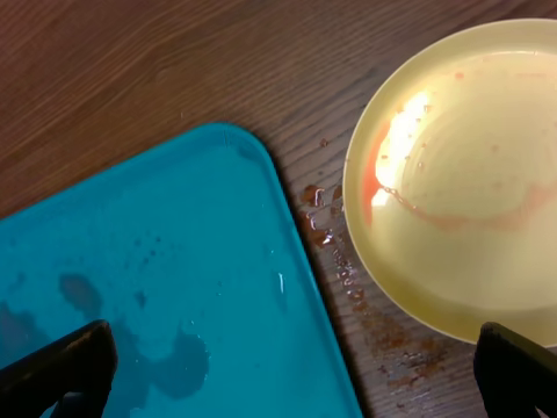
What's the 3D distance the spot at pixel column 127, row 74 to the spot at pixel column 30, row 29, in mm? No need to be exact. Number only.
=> 119
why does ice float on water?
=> Water expands as it freezes, so ice is less dense than liquid water.
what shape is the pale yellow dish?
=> round, with a raised rim
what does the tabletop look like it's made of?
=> dark brown wood, or a wood-look surface
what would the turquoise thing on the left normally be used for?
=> carrying or holding items, as a tray
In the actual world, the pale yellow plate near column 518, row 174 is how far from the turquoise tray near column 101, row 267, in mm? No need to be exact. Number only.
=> 326
